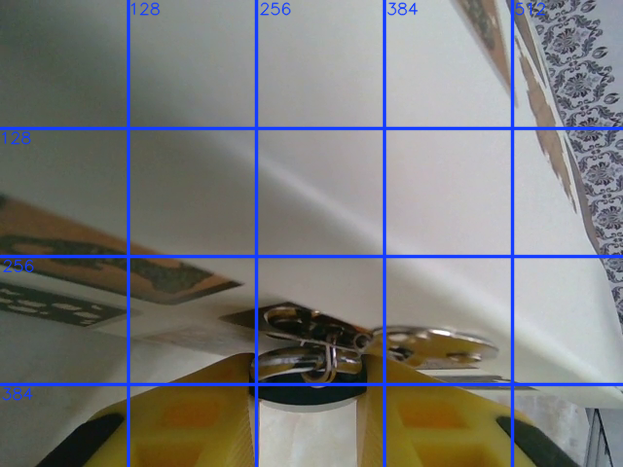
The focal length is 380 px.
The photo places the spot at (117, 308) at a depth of 8 cm.
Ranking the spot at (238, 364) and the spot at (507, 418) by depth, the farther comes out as the spot at (238, 364).
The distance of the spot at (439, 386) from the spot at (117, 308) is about 7 cm.
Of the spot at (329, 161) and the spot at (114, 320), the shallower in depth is the spot at (329, 161).
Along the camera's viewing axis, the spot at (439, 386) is 7 cm out.
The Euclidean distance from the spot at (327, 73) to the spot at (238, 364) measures 6 cm.
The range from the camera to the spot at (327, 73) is 5 cm.
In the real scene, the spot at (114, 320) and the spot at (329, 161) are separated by 7 cm, point to point.
